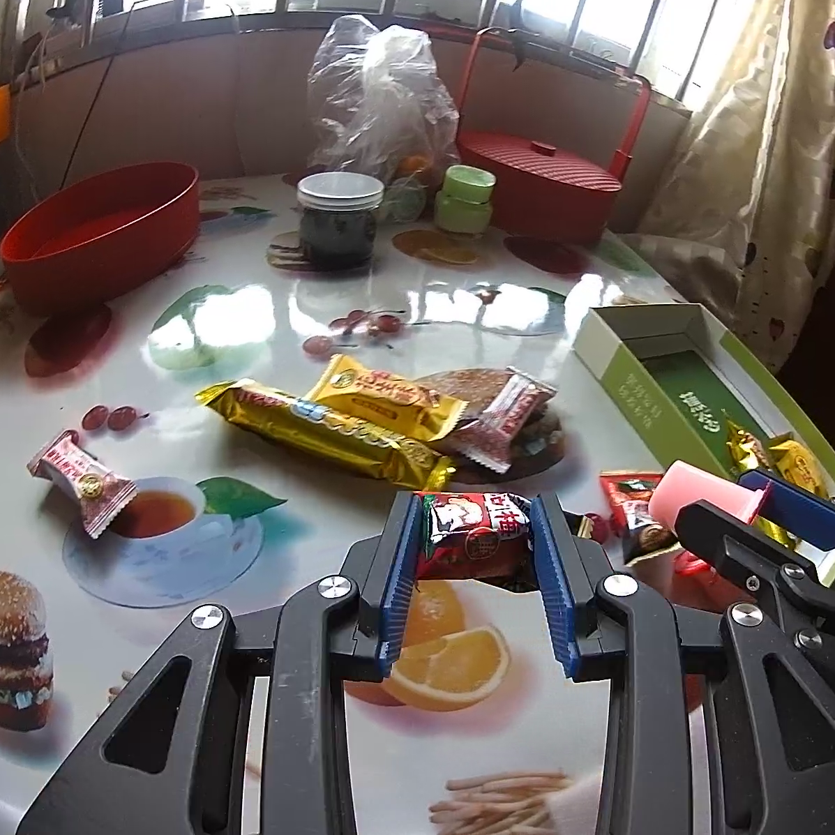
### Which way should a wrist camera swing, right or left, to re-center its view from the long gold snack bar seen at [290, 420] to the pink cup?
right

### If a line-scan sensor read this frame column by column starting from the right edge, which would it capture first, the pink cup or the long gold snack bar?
the pink cup

